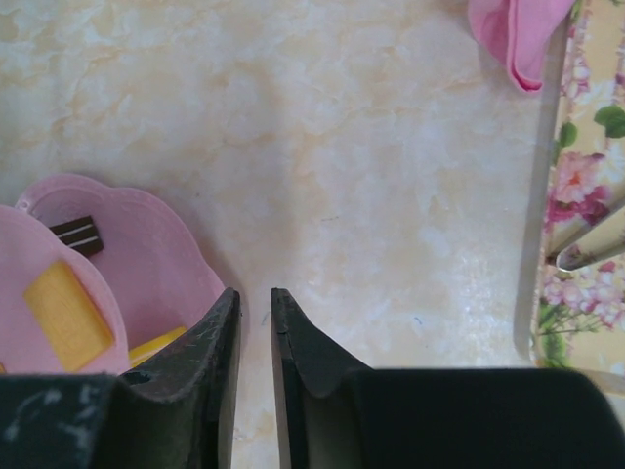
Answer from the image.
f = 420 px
The forward distance from the fingertips along the approach axis to the yellow snack seen at 71,321 is 33 millimeters.
The side offset from the fingertips to the yellow snack seen at 71,321 works out to 104 millimeters left.
